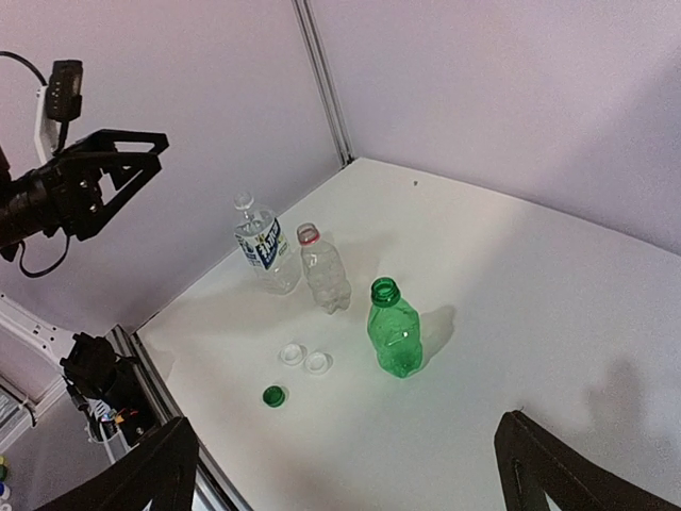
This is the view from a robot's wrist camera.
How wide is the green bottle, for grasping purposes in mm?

Approx. 60 millimetres

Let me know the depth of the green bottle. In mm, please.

Approx. 396 millimetres

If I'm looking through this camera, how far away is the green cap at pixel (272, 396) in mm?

Approx. 477 millimetres

